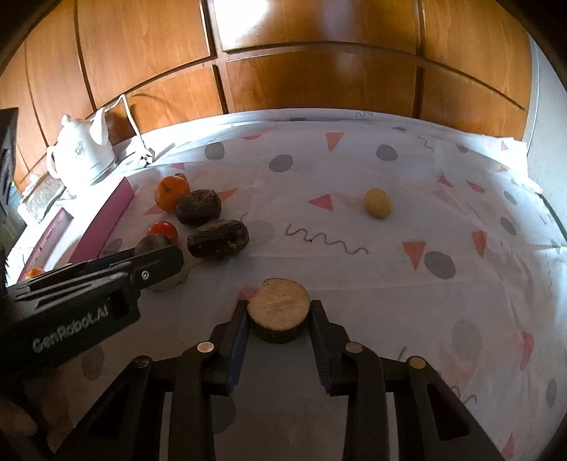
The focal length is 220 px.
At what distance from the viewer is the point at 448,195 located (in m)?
0.198

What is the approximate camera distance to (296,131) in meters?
0.260

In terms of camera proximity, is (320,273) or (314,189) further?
(314,189)

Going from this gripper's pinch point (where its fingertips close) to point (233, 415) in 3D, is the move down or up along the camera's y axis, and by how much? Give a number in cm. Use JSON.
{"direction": "down", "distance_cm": 5.3}

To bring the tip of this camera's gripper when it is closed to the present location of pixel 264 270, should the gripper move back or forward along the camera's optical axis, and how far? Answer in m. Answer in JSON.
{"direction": "forward", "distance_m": 0.027}

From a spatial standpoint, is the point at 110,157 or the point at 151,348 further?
the point at 110,157

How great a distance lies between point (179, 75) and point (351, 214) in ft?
1.445

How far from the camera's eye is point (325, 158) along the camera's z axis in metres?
0.251

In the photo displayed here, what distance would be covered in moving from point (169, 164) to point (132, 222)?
12.0 centimetres

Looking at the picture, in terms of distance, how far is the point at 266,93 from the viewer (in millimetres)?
344

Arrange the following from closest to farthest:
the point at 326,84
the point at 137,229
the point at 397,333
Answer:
the point at 397,333 < the point at 137,229 < the point at 326,84

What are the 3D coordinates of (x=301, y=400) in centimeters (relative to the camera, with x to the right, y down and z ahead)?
(1.2, 8.1, 9.4)

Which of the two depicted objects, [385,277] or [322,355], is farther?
[385,277]

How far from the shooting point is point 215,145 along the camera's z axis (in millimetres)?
277

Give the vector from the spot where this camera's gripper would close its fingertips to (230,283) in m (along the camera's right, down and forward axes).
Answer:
(-0.035, -0.011, 0.021)

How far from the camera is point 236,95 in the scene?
1.151 feet

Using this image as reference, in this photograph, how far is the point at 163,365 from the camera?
0.216 feet

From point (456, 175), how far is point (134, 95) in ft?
2.141

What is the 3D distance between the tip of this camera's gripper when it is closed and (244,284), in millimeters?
34

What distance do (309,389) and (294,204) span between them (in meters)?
0.158

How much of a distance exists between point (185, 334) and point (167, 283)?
42mm

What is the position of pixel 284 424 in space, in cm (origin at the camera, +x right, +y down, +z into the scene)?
(0.3, 9.1, 8.5)

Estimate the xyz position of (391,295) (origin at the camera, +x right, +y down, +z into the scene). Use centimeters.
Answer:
(7.6, 3.2, 13.1)

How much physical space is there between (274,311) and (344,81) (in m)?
0.413

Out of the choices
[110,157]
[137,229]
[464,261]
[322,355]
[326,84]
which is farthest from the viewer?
[110,157]

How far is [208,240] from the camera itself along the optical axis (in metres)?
0.146

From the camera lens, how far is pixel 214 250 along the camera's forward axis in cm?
14.6
